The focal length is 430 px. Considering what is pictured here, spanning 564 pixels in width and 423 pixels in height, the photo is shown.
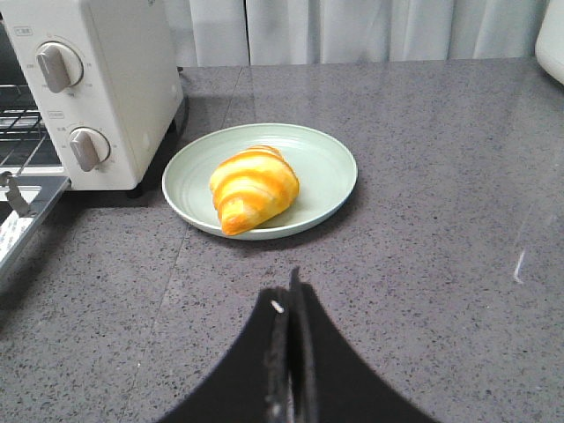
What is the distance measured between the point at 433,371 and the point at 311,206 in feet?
0.61

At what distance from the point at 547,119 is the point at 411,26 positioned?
0.864 ft

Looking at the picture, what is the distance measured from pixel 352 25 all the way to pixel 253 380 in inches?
28.25

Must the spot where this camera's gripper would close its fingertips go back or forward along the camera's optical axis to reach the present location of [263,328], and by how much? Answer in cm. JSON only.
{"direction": "back", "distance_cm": 2.6}

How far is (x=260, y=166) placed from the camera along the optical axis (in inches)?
15.05

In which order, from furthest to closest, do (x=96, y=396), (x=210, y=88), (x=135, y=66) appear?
(x=210, y=88) → (x=135, y=66) → (x=96, y=396)

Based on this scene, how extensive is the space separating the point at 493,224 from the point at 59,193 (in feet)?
1.32

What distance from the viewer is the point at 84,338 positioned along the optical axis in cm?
32.2

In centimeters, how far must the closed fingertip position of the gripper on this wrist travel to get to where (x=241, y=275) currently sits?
25.3

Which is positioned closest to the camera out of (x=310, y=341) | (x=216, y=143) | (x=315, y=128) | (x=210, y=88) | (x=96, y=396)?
(x=310, y=341)

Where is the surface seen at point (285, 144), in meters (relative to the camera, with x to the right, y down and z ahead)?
(0.008, -0.066, 0.507)

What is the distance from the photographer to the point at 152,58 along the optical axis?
460 millimetres

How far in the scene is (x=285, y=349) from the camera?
0.09 meters

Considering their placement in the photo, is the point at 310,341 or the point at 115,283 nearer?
the point at 310,341

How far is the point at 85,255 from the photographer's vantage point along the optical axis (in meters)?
0.39

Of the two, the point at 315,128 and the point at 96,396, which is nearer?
the point at 96,396

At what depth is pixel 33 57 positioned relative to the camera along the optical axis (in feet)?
1.12

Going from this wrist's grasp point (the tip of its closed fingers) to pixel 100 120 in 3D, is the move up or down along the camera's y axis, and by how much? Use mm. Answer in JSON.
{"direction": "up", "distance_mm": 102}

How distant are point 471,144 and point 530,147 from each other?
0.06 meters

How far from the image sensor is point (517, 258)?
0.36m

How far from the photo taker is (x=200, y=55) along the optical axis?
742 mm

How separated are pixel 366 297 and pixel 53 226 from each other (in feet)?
1.00

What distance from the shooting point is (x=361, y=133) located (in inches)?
21.50

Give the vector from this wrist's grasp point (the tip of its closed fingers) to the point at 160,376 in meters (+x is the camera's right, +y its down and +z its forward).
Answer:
(-0.083, 0.086, 0.179)

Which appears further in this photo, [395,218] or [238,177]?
[395,218]

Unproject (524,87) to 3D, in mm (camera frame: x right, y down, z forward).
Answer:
(351, -163, 626)

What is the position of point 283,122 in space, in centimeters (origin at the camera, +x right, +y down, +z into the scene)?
(0.5, -10.5, 58.0)
